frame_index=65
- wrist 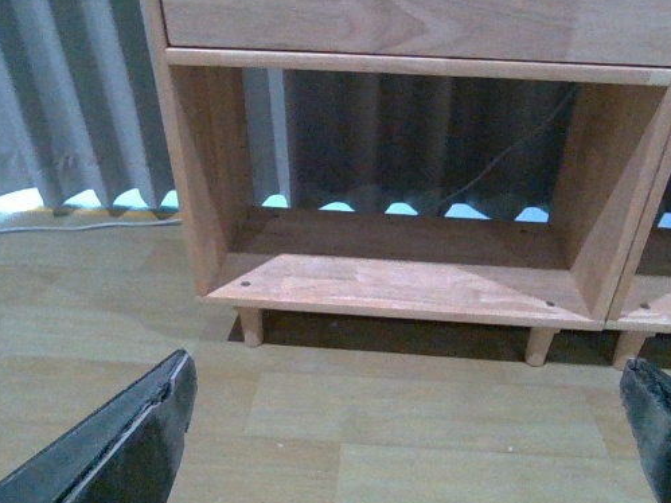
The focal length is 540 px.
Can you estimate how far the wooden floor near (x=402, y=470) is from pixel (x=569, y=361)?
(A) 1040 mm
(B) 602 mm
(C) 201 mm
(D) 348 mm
(D) 348 mm
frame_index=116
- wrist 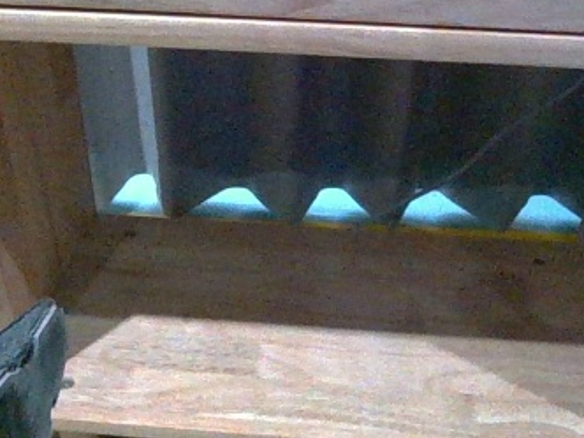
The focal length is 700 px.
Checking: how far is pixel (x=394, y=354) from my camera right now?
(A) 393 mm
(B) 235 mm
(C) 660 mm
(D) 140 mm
(C) 660 mm
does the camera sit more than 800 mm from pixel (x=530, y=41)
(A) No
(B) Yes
(A) No
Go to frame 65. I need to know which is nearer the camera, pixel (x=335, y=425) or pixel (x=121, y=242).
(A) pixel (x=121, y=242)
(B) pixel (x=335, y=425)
(B) pixel (x=335, y=425)
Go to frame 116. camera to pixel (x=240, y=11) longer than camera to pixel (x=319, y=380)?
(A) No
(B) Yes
(A) No
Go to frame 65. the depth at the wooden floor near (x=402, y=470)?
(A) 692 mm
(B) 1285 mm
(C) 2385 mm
(A) 692 mm
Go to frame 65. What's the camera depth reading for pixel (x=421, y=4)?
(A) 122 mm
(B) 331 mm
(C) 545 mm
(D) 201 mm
(C) 545 mm
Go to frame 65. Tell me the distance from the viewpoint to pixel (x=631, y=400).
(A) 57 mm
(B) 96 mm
(B) 96 mm
